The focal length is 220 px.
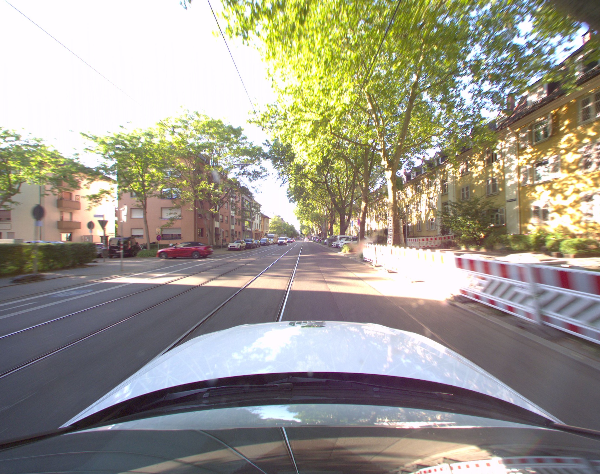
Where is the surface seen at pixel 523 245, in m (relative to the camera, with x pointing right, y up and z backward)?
(13.71, -0.61, -14.00)

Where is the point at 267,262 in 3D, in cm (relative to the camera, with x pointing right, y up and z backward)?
(-232, -169, -1421)

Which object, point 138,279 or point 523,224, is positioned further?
point 523,224

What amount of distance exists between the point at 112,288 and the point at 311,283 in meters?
6.56

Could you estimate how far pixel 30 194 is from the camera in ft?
94.6

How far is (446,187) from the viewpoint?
28.8 meters

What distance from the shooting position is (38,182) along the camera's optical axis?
2464 centimetres

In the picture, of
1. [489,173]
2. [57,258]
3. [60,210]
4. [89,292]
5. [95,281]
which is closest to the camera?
[89,292]

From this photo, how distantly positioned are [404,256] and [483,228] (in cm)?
1607

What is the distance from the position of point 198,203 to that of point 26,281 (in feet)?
85.5

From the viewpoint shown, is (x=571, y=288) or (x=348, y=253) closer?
(x=571, y=288)

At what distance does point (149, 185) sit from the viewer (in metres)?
20.5

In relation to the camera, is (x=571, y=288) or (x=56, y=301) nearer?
(x=571, y=288)

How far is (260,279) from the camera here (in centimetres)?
841

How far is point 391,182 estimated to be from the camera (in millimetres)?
14481

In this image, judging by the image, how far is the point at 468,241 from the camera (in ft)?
62.5

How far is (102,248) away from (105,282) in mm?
10641

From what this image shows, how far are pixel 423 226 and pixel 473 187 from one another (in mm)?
10518

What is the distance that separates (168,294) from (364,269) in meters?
8.05

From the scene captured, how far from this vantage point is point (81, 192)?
110ft

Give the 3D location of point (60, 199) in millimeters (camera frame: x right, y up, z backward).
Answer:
(-32825, 4817, -30215)

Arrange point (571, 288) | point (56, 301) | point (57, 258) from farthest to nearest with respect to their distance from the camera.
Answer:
point (57, 258), point (56, 301), point (571, 288)

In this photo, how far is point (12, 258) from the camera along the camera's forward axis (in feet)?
31.7
